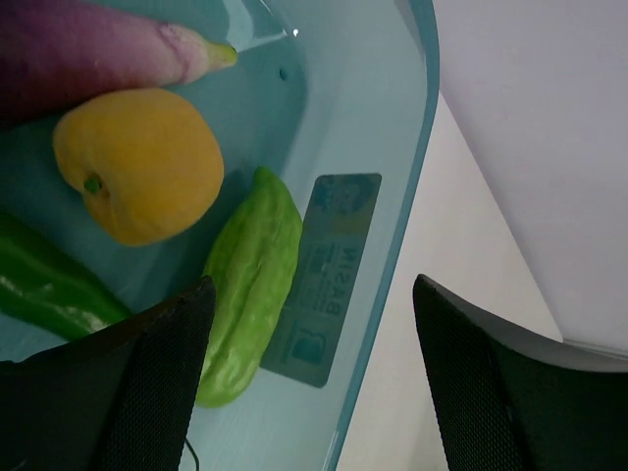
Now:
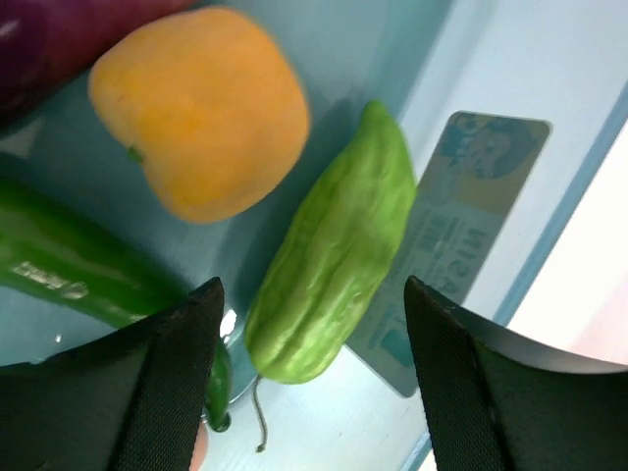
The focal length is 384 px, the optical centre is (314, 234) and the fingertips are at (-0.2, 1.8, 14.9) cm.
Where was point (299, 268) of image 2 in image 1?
[221, 288]
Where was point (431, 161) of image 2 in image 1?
[308, 210]
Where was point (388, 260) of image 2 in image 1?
[289, 279]
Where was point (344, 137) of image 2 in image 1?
[241, 195]
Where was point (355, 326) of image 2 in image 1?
[270, 339]
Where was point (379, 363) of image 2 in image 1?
[293, 371]
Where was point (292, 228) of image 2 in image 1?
[210, 259]
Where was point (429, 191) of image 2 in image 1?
[310, 231]
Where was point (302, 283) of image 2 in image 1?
[225, 300]
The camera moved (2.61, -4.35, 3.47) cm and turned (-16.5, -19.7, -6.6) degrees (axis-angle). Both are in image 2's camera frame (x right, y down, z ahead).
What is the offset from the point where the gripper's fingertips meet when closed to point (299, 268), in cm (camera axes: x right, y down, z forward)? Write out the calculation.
Match in image 1: (221, 288)
Lens distortion: small
With the camera's turn undone = (221, 288) rotated by (16.5, 19.7, 6.6) degrees = (356, 173)
Shift in y = 173 - 268 = -95 px
Pixels from centre = 173 - 234 = -61 px
Depth = (focal length · move down - pixels from centre · move ahead) / shift = (384 · (-4.35) - (-61) · 3.47) / (-95) = (-1670.4 - (-211.67)) / (-95) = -1458.73 / (-95) = 15.4 cm
Right of the camera = (x - centre x) · depth / focal length = (299 - 314) · 15.4 / 384 = -0.6 cm
Down from the camera = (y - centre y) · depth / focal length = (268 - 234) · 15.4 / 384 = 1.4 cm
Offset = (right, down, depth) - fingertips = (-0.6, 1.4, 15.4) - (-0.2, 1.8, 14.9) = (-0.4, -0.4, 0.5) cm
Between the fingers? maybe
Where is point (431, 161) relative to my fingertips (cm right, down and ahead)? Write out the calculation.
Match in image 1: (308, 210)
Lens distortion: small
With the camera's turn undone = (308, 210) rotated by (16.5, 19.7, 6.6) degrees = (460, 95)
Shift in y = 95 - 161 = -66 px
Pixels from centre = 95 - 234 = -139 px
Depth = (focal length · move down - pixels from centre · move ahead) / shift = (384 · (-4.35) - (-139) · 3.47) / (-66) = (-1670.4 - (-482.33)) / (-66) = -1188.07 / (-66) = 18.0 cm
Right of the camera = (x - centre x) · depth / focal length = (431 - 314) · 18.0 / 384 = 5.5 cm
Down from the camera = (y - centre y) · depth / focal length = (161 - 234) · 18.0 / 384 = -3.4 cm
Offset = (right, down, depth) - fingertips = (5.5, -3.4, 18.0) - (-0.2, 1.8, 14.9) = (5.7, -5.2, 3.1) cm
Between the fingers? no
